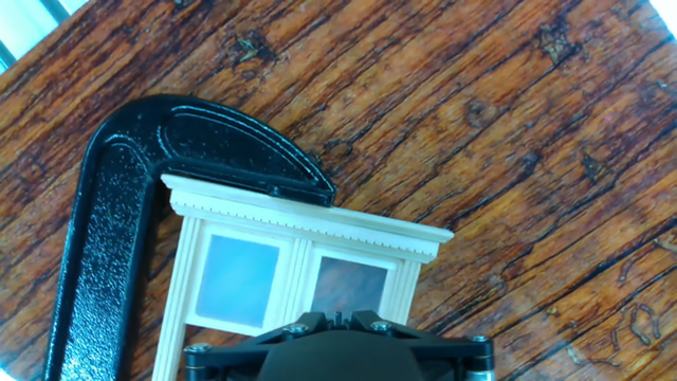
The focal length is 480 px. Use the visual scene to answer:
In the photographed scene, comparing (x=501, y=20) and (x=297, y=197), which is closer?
(x=297, y=197)

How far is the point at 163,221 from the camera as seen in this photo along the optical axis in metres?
0.28

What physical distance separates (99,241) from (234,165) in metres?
0.09

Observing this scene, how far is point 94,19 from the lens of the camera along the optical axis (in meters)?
0.27

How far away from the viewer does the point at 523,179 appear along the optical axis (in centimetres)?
28.8

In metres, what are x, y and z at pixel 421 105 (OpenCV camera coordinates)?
(0.047, -0.054, 0.282)

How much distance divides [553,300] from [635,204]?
76mm

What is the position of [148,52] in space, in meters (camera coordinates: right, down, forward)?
(-0.111, -0.083, 0.274)

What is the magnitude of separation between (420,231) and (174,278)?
14.2 centimetres

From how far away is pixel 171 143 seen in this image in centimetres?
26.2

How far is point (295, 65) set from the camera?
277mm

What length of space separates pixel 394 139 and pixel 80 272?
0.20 metres

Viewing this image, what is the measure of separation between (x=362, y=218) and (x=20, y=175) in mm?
200

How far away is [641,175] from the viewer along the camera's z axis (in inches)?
11.47

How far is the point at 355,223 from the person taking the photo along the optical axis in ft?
0.87

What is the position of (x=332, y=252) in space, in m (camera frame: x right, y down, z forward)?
(-0.006, 0.032, 0.277)

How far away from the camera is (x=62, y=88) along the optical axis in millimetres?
275

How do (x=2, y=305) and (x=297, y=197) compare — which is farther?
(x=2, y=305)

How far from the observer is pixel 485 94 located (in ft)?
0.93

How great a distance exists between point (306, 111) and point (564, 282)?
0.19 meters

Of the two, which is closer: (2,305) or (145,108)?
(145,108)
